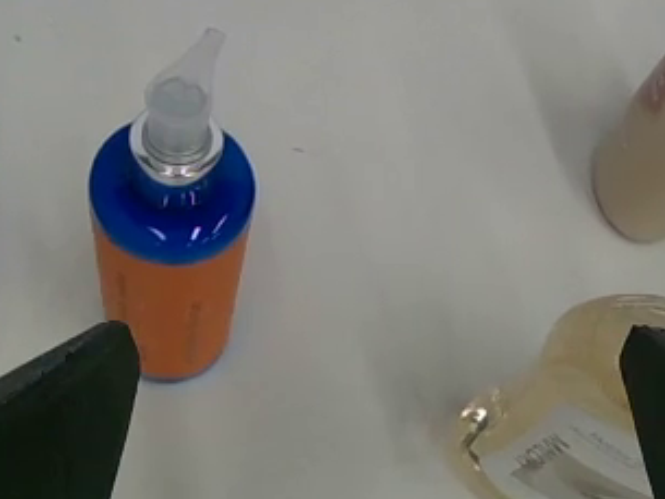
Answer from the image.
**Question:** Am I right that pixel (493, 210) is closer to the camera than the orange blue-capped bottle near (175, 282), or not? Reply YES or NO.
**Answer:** NO

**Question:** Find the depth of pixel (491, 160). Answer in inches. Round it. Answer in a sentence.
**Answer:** Measured from the camera, pixel (491, 160) is 19 in away.

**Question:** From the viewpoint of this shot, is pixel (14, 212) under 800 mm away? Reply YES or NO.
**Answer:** YES

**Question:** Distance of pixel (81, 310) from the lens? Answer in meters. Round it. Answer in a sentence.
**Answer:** From the lens, pixel (81, 310) is about 0.40 m away.

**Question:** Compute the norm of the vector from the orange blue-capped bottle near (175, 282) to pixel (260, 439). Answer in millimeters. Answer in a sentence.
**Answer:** Measured point to point, the orange blue-capped bottle near (175, 282) and pixel (260, 439) are 121 mm apart.

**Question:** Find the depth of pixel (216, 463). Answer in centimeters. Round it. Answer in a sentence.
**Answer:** Relative to the camera, pixel (216, 463) sits at a depth of 38 cm.

